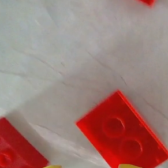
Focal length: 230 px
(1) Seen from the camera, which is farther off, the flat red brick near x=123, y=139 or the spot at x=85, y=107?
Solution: The more distant is the spot at x=85, y=107.
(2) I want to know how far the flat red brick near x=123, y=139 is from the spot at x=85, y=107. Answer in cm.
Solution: Around 3.6 cm, point to point.
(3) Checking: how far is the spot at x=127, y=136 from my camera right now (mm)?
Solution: Somewhere near 127 mm.
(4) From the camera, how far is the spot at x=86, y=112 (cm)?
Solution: I'd estimate 15.2 cm.
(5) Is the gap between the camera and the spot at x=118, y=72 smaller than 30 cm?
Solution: Yes.
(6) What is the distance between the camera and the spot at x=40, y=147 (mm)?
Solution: It's roughly 160 mm from the lens.
